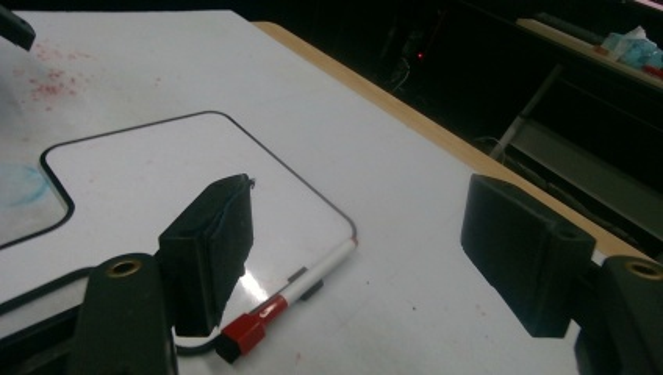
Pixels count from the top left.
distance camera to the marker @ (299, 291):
21.6 centimetres
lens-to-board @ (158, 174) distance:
26.5 centimetres
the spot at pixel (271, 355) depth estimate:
19.1 centimetres
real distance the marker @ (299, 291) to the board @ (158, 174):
14.6 centimetres
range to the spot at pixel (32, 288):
18.0 centimetres
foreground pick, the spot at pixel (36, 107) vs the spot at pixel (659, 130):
The spot at pixel (36, 107)
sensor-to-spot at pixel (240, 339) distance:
17.8 centimetres
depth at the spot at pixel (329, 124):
40.0 centimetres
